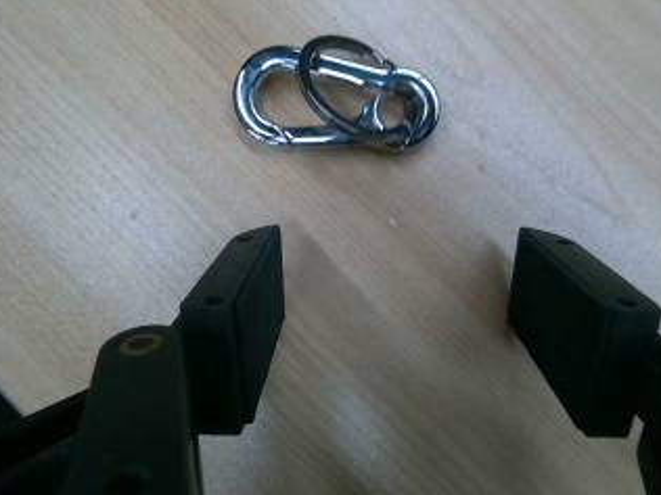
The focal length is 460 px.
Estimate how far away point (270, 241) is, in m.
0.085
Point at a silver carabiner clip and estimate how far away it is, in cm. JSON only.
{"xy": [342, 132], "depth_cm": 10.7}
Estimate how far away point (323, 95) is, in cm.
11.3
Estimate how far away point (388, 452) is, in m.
0.105
